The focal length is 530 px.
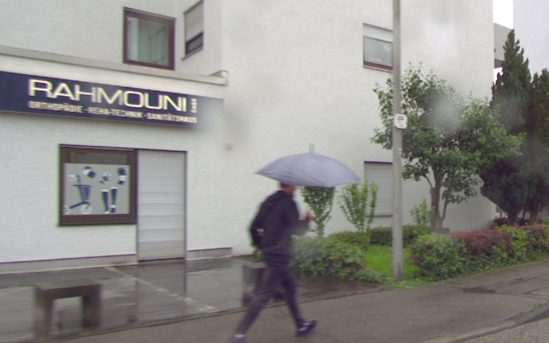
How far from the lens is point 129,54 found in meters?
13.5

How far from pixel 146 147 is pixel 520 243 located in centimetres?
729

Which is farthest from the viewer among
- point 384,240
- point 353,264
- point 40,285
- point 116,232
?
point 384,240

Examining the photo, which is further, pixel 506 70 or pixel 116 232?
pixel 506 70

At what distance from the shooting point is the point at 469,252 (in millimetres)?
8830

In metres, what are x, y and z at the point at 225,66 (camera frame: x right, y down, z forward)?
(-0.99, -2.09, 11.46)

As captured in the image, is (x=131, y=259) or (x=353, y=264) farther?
(x=131, y=259)

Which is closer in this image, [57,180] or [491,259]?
[491,259]

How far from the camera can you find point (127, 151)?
10.4m

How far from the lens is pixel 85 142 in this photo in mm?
10044

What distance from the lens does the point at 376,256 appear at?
9.76 m

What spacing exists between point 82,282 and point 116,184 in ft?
5.73

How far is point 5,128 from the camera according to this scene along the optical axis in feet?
31.0

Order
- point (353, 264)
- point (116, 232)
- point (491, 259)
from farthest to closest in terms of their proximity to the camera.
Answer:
point (116, 232), point (491, 259), point (353, 264)

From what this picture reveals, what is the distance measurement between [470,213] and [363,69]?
5486 mm

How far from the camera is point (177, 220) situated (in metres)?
10.9

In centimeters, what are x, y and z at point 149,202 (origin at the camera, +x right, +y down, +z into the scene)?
(-232, 58, 1058)

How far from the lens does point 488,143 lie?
1063cm

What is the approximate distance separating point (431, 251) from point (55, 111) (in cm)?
660

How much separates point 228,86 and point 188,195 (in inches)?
93.5

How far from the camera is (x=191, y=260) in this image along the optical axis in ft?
35.5

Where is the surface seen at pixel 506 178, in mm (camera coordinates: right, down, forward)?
(5506, 153, 12051)

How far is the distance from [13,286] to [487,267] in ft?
25.8
